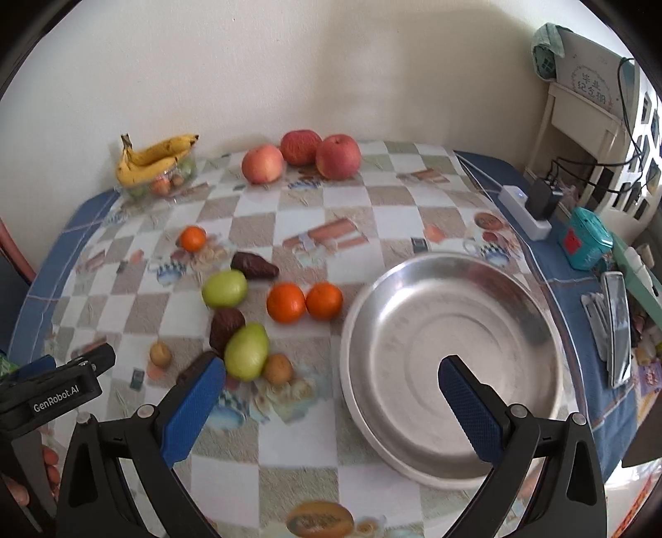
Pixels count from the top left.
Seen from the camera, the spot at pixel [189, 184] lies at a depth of forty-three centimetres.
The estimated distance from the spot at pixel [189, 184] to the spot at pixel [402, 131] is forty-seven centimetres.
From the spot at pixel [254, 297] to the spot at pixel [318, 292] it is eight centimetres.
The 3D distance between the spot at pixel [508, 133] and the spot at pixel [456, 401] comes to sixty-eight centimetres.
